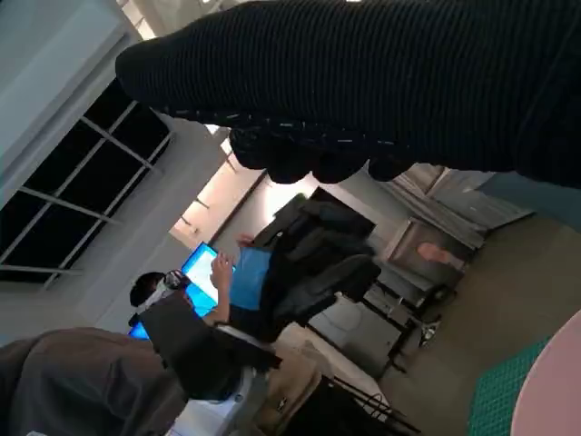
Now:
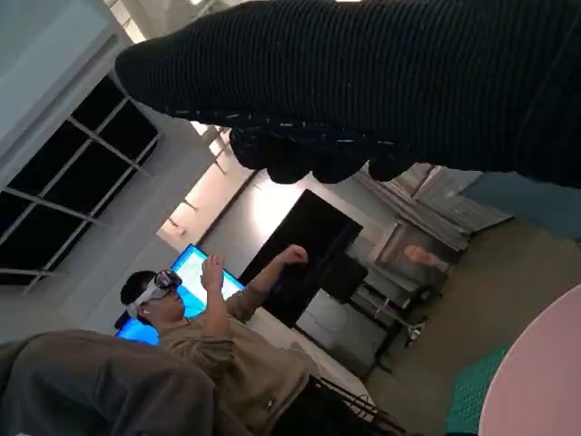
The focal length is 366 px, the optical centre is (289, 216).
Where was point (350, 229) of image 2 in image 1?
[363, 227]
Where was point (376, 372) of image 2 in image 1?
[390, 372]
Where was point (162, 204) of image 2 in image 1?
[174, 203]
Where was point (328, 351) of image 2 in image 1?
[340, 349]
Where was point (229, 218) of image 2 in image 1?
[241, 216]
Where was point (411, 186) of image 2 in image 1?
[425, 183]
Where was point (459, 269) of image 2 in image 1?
[475, 267]
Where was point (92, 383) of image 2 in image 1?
[102, 382]
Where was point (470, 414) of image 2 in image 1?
[495, 418]
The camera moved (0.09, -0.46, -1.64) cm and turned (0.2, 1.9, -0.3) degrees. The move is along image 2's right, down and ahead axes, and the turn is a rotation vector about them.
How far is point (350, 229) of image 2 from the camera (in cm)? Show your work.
Match in image 1: (363, 227)
Lens distortion: small
With the camera's turn undone = (363, 227) rotated by (-0.2, -1.9, 0.3) degrees = (350, 229)
Disparity in x = 350 - 350 = 0 px, too small to triangulate
Depth by eye ≈ 354.7 cm
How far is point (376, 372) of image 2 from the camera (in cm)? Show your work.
Match in image 1: (390, 372)
Lens distortion: small
With the camera's turn undone = (390, 372) rotated by (-0.2, -1.9, 0.3) degrees = (376, 373)
Disparity in y = 373 - 372 = 1 px, too small to triangulate
Depth by eye ≈ 341.4 cm
